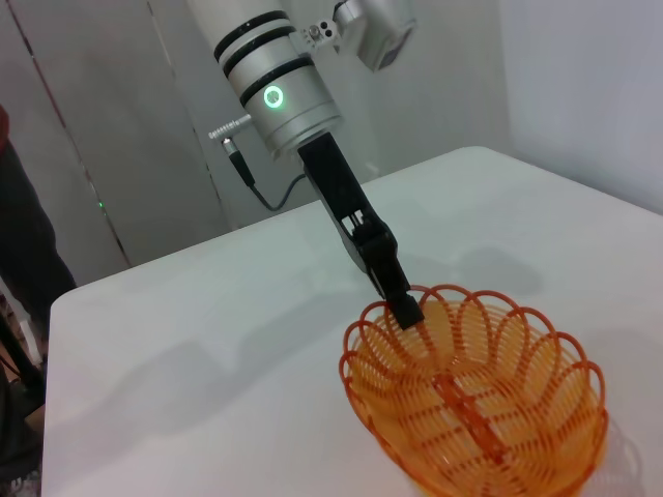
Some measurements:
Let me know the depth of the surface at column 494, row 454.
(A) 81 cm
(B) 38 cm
(B)

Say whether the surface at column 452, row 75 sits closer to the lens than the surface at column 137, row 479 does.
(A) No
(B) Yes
(A)

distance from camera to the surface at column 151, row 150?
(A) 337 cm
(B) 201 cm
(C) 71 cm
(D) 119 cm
(B)

